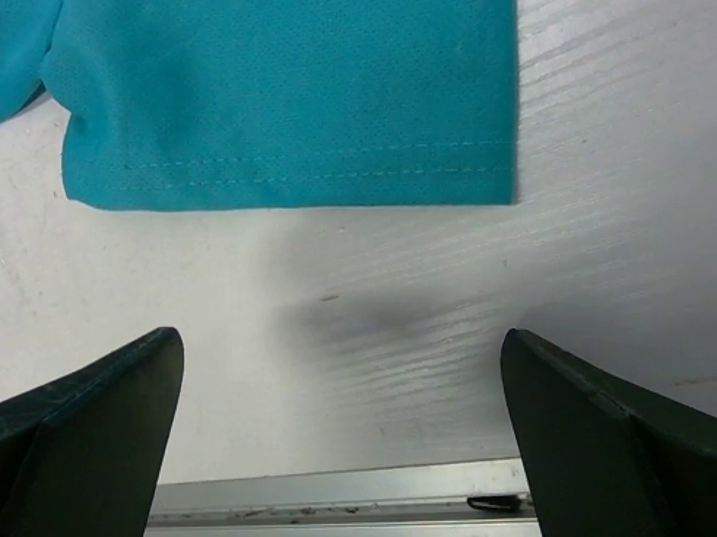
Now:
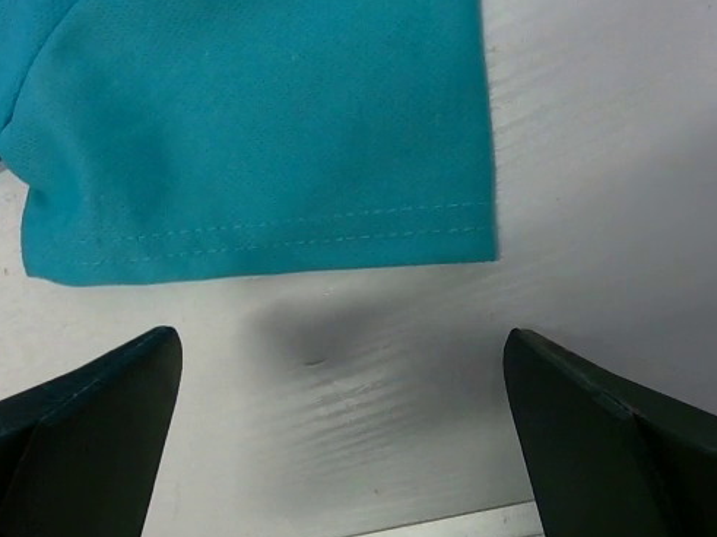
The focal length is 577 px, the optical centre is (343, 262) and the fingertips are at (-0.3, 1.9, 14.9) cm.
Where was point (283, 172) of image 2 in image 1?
[302, 103]
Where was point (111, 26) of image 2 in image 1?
out of view
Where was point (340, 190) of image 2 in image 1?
[357, 124]
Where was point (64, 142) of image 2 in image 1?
[97, 68]
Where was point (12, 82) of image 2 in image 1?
[52, 8]
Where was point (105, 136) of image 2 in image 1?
[134, 63]
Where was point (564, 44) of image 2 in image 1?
out of view
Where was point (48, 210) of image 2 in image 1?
[86, 136]
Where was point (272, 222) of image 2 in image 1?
[290, 155]
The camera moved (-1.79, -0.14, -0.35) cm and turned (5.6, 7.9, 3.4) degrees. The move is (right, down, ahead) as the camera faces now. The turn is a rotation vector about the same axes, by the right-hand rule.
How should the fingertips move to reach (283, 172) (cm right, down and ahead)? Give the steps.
In image 1: (302, 103)
Lens distortion: small
Corrected for the turn = (302, 103) rotated by (-5.6, -7.9, -3.4) degrees = (215, 165)
Parallax in x = 215 − 283 = -68 px
Pixels from centre = 215 − 343 = -128 px
Depth = (focal length × move right − pixels from centre × move ahead) / parallax = (577 × (-1.79) − (-128) × (-0.35)) / (-68) = (-1032.83 − 44.8) / (-68) = -1077.63 / (-68) = 15.8 cm
Right of the camera = (x − centre x) × depth / focal length = (283 − 343) × 15.8 / 577 = -1.6 cm
Down from the camera = (y − centre y) × depth / focal length = (172 − 262) × 15.8 / 577 = -2.5 cm
From the fingertips = (right, down, depth) − fingertips = (-1.6, -2.5, 15.8) − (-0.3, 1.9, 14.9) = (-1.3, -4.4, 0.9) cm
Between the fingers? no
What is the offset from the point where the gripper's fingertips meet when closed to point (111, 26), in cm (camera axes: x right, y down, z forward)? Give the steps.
In image 1: out of view, so can't triangulate
Depth by eye ≈ 16.4 cm
Right of the camera = (x − centre x) × depth / focal length = (111 − 343) × 16.4 / 577 = -6.6 cm
Down from the camera = (y − centre y) × depth / focal length = (26 − 262) × 16.4 / 577 = -6.7 cm
From the fingertips = (right, down, depth) − fingertips = (-6.6, -6.7, 16.4) − (-0.3, 1.9, 14.9) = (-6.3, -8.6, 1.5) cm
Between the fingers? no
